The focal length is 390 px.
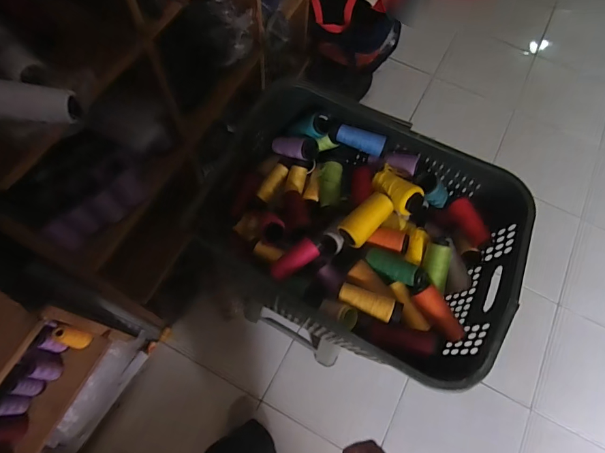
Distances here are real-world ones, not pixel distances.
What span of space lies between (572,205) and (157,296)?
5.217 feet

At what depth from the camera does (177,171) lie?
2.912ft

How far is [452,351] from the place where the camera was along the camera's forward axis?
27.04 inches

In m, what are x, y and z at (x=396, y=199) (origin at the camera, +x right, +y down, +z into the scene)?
(0.175, -0.050, 0.727)

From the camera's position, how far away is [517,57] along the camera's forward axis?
1.82 meters

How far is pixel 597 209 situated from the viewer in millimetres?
1534

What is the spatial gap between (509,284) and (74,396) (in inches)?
38.74

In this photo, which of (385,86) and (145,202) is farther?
(385,86)

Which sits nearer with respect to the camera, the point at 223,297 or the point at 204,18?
the point at 204,18

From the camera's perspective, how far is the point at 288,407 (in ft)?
4.13

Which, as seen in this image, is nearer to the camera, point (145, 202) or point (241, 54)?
point (145, 202)

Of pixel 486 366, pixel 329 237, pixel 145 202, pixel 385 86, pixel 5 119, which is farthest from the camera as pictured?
pixel 385 86

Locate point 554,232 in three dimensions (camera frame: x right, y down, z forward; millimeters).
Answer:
(972, 25, 1507)

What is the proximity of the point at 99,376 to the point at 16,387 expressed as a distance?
0.24 meters

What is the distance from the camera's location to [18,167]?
1.644 feet

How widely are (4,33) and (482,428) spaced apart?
158.9 centimetres

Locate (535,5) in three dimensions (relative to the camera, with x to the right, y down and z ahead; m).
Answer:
(1.215, -1.154, 2.039)

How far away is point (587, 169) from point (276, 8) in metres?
1.44

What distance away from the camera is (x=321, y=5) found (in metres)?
1.18

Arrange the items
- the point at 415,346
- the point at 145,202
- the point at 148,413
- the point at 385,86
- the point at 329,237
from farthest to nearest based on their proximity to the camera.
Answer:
the point at 385,86 → the point at 148,413 → the point at 145,202 → the point at 329,237 → the point at 415,346

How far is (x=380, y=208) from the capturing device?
28.28 inches

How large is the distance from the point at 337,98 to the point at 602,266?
1.37m

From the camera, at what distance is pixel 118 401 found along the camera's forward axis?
118.9 cm
